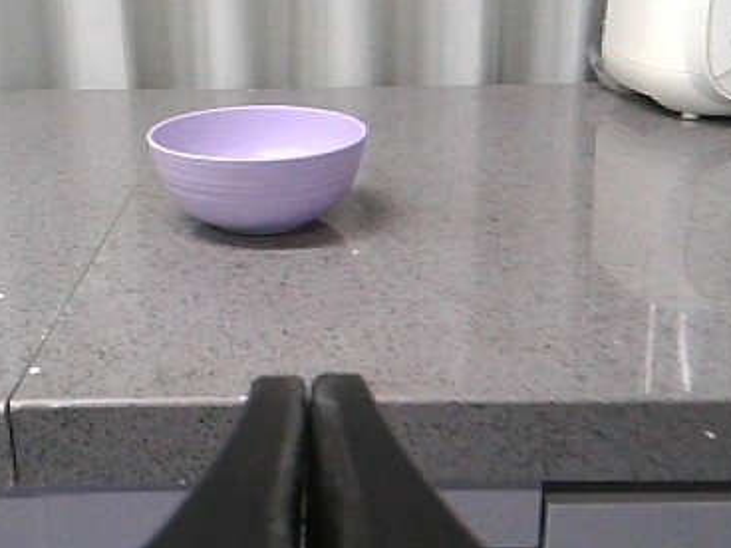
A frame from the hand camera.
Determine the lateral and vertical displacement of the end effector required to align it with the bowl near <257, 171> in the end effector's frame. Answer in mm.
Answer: Left: 24 millimeters / down: 107 millimeters.
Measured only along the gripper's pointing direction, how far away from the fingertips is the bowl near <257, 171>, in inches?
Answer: 16.1 inches.
